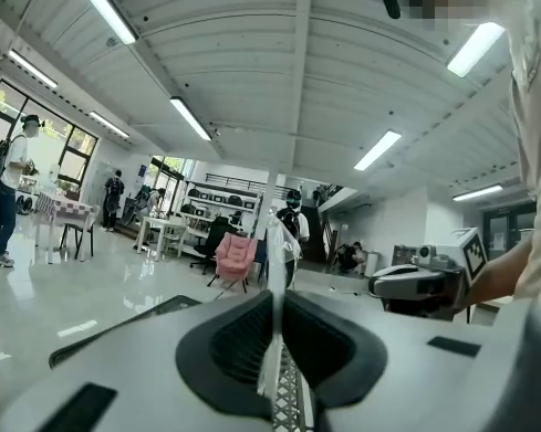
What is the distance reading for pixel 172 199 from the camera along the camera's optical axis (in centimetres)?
455.7

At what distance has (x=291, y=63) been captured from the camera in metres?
1.442

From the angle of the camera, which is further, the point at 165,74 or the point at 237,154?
the point at 237,154

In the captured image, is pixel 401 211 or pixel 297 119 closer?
pixel 297 119

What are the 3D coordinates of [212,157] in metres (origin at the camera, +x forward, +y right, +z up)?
(4.327, -1.593, 1.609)

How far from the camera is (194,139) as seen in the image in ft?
12.251

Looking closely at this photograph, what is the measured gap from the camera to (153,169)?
4774 millimetres

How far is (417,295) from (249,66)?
7.893ft

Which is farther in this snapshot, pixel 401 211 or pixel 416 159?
pixel 401 211

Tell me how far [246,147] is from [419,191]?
436.7 cm

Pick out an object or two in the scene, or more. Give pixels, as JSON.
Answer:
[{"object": "straw", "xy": [279, 254]}]

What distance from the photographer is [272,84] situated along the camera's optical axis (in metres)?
1.803

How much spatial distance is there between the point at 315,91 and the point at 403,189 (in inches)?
144.27

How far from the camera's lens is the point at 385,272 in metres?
0.205

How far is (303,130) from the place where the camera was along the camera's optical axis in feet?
8.706

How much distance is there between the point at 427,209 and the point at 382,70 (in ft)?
10.698

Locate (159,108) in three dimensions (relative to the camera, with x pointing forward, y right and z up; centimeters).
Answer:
(257.1, -217.5, 207.0)

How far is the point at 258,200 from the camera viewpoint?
153.36 inches
